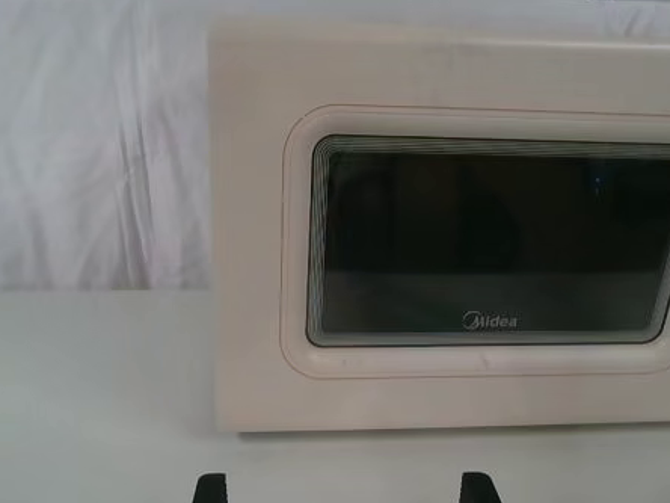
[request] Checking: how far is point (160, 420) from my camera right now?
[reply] I'd say 0.425 meters.
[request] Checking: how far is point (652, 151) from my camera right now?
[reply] I'd say 0.336 meters.
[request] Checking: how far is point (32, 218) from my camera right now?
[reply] I'd say 0.661 meters.
